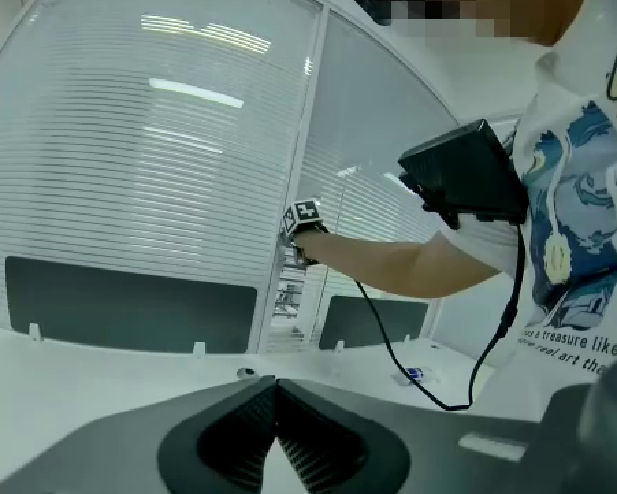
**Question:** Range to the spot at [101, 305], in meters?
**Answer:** I'd say 0.378 meters.

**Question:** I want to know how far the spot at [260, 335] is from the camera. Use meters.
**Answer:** 0.639 meters from the camera.

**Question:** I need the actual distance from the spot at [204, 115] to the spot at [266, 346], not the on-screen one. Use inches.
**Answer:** Roughly 30.9 inches in a straight line.

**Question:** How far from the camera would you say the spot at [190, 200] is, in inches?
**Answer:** 21.0 inches or so.

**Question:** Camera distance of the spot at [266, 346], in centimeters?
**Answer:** Looks like 65.0 centimeters.

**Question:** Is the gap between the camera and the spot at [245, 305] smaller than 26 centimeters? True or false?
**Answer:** False

